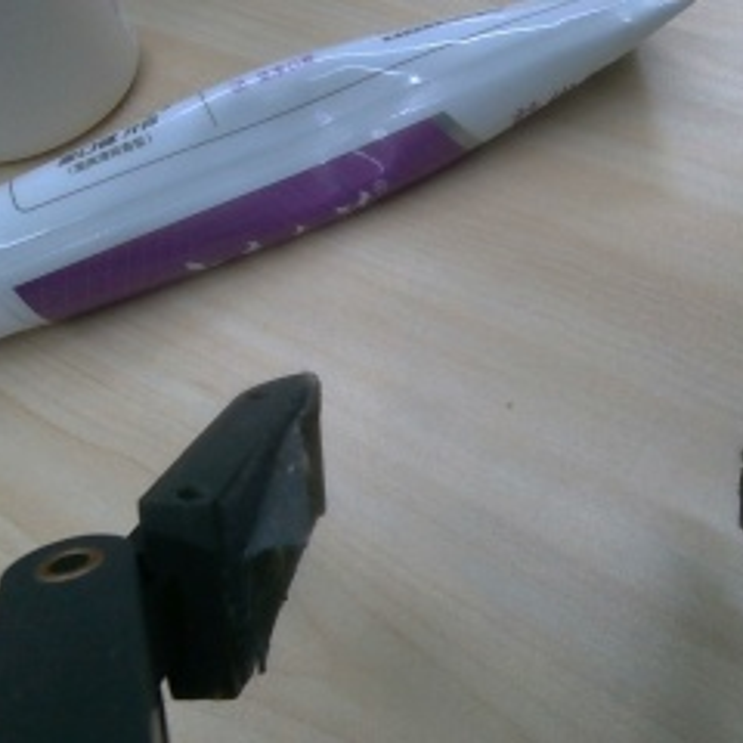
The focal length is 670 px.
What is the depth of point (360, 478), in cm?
13.4
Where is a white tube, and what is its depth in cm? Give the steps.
Position in the image: (280, 150)
Edges: (252, 71), (315, 226)
Size in the image = √((315 - 252)² + (226 - 71)²) = 167 px
Actual size ≈ 3.6 cm
Distance = focal length · actual size / size in the image = 670 · 3.6 / 167 = 14.4 cm
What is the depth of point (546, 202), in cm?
16.4
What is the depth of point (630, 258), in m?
0.154
